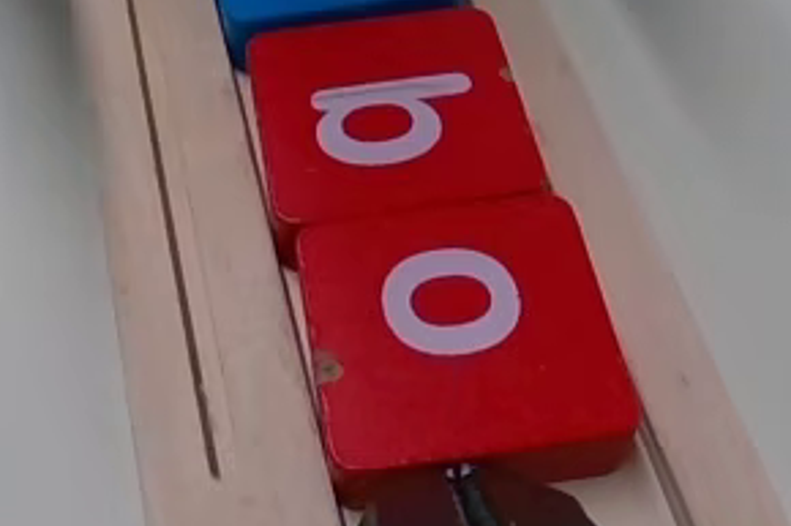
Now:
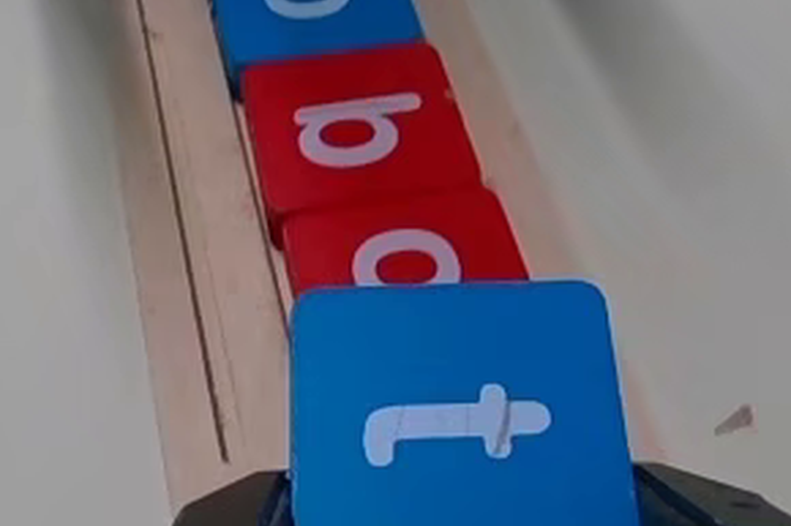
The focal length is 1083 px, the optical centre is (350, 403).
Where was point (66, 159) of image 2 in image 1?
[28, 108]
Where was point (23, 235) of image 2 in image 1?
out of view
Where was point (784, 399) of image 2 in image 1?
out of view
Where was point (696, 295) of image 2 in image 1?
[786, 266]
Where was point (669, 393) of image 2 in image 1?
[757, 388]
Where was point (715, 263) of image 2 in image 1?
out of view
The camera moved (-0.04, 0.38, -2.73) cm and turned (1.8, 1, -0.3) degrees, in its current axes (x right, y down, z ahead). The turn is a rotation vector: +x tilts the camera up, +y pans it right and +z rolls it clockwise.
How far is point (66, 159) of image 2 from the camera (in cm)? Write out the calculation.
Same point in image 1: (28, 108)
Lens distortion: small
With the camera's turn undone = (28, 108) rotated by (-1.8, -1, 0.3) degrees = (11, 141)
Disparity in x = 11 - 66 = -55 px
Pixels from centre = 11 - 350 = -339 px
Depth = (focal length · move right - pixels from centre · move ahead) / disparity = (1083 · (-0.04) - (-339) · (-2.73)) / (-55) = (-43.32 - 925.47) / (-55) = -968.79 / (-55) = 17.6 cm
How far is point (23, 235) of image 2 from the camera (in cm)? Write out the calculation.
Same point in image 1: out of view, so can't triangulate
Depth ≈ 16.8 cm
